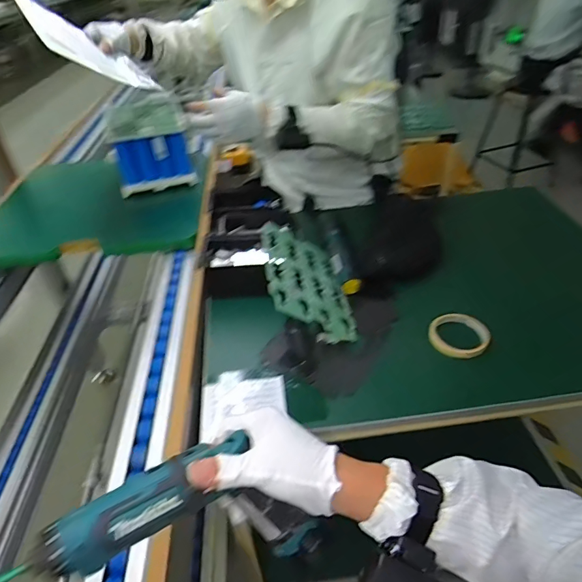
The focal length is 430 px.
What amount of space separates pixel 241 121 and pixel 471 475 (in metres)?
0.728

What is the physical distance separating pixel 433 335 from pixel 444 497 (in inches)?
13.95

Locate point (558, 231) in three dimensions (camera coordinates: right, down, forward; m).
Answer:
(0.646, -0.142, 1.027)

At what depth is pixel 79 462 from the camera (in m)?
1.647

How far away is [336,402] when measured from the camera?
2.038ft

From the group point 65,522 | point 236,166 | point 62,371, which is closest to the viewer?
point 65,522

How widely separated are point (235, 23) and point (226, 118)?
1.052ft

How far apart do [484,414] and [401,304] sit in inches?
11.78

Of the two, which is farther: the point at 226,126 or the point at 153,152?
the point at 153,152

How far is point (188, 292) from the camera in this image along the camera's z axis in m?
0.776

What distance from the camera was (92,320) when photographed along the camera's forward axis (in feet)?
4.611

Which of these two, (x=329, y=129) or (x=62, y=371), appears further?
(x=62, y=371)

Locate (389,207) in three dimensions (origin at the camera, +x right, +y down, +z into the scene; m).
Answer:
(0.260, -0.220, 1.131)

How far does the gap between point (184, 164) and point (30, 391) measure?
719 millimetres

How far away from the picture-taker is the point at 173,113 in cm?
109.2

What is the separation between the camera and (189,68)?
114.5cm

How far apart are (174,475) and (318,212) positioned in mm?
781

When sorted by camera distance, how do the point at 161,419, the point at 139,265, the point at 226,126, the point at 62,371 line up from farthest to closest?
the point at 139,265 → the point at 62,371 → the point at 226,126 → the point at 161,419

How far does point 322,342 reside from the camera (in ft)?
2.319

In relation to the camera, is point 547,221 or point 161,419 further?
point 547,221

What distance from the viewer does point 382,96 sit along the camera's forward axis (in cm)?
85.1

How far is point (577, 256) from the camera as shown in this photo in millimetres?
997

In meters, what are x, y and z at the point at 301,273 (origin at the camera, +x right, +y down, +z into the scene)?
(0.018, -0.032, 0.760)
